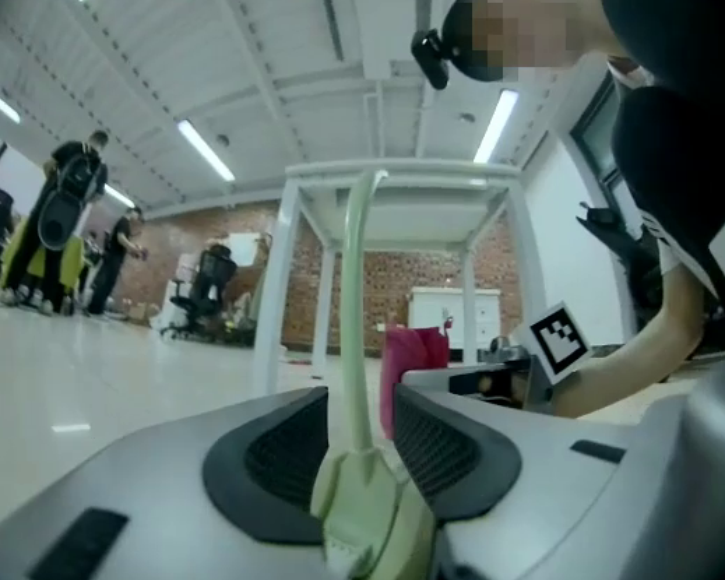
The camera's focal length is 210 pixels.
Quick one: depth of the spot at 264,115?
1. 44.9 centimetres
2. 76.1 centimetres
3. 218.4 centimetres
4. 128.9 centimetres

3

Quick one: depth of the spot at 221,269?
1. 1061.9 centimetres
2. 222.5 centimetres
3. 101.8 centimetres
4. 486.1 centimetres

2

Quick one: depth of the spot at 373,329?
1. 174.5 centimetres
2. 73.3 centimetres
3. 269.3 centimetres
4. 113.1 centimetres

3

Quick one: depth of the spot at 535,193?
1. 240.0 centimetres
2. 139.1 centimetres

1

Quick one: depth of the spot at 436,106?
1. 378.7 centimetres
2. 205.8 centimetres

2

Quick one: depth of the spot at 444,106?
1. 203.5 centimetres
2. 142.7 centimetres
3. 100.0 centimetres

1

